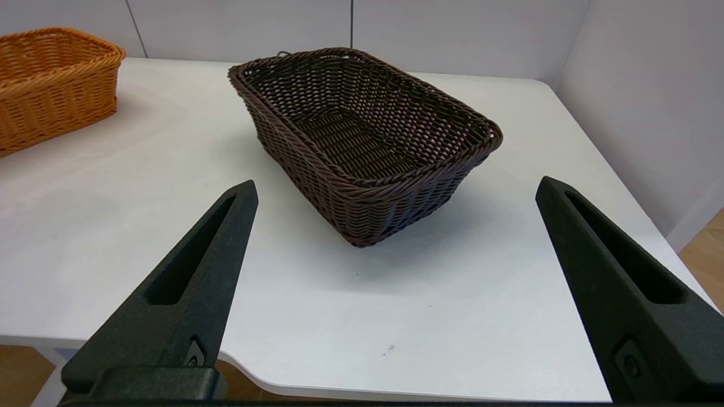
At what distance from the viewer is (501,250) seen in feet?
1.167

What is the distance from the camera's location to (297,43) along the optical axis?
26.71 inches

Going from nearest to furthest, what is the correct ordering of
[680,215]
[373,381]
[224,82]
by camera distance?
[373,381] < [680,215] < [224,82]

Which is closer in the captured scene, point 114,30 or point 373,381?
point 373,381

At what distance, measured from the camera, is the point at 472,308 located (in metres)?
0.304

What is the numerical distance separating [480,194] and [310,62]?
28.1 centimetres

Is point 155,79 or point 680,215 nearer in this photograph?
point 680,215

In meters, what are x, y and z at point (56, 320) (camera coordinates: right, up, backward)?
(-0.240, -0.090, -0.283)

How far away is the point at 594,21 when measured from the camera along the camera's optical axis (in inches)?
23.38

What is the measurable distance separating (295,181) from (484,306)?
23.4cm

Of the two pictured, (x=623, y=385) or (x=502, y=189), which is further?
(x=502, y=189)

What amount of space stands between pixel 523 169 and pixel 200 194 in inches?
15.42

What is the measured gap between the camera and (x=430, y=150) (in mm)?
430

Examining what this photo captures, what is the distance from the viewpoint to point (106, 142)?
483mm

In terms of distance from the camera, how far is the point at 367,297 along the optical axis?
0.309 meters

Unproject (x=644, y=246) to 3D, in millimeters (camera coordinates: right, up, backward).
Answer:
(286, -42, -368)

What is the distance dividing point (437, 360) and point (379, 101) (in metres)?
0.333

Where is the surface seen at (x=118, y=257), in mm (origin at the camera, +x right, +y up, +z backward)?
(-225, -48, -333)

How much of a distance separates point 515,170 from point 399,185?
240mm

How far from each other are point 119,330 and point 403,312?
0.250 meters

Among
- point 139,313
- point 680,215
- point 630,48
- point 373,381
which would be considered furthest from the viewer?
point 630,48

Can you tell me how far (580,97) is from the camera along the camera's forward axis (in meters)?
0.621

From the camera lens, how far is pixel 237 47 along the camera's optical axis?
689 mm
